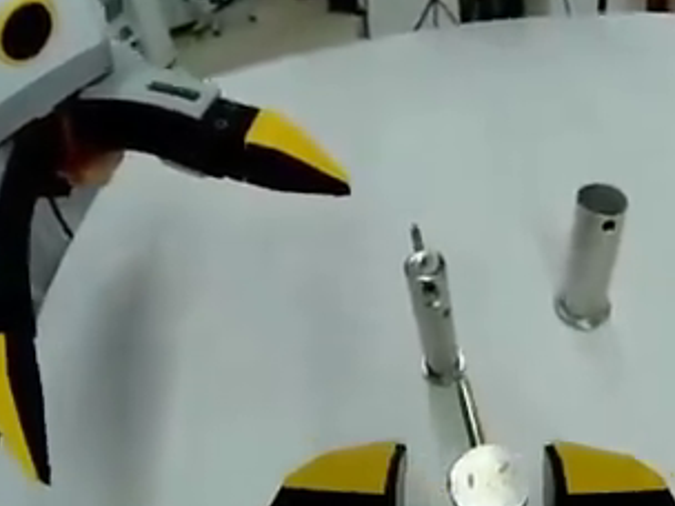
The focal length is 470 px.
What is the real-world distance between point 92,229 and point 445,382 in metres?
0.307

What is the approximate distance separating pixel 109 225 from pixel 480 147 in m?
0.288

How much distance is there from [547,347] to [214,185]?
0.855 feet

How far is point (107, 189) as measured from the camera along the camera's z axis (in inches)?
15.52

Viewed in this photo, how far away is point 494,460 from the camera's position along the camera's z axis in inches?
3.77

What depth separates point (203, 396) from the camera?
0.212 m

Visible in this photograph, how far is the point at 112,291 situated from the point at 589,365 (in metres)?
0.280

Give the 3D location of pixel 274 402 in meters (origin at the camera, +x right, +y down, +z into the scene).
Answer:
(-0.030, 0.066, 0.201)

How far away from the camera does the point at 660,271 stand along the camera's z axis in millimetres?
190

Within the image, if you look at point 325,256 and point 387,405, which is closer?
point 387,405

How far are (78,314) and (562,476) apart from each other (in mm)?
298

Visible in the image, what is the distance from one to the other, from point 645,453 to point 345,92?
367 mm

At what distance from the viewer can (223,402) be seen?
208 mm

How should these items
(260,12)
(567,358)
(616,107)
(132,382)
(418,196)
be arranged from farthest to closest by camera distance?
(260,12) > (616,107) > (418,196) > (132,382) > (567,358)

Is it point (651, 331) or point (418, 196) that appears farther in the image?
point (418, 196)

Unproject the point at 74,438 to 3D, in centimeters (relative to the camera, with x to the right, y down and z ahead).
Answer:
(-14.8, 9.7, 21.1)

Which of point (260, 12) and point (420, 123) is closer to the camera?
point (420, 123)

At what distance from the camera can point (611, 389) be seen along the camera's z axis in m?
0.160

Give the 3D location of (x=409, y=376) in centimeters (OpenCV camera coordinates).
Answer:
(2.9, 5.2, 19.3)

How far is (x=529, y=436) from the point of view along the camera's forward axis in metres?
0.159

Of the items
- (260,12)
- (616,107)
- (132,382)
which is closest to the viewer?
(132,382)

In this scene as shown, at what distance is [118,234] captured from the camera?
334mm

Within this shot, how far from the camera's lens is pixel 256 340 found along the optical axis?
229 millimetres
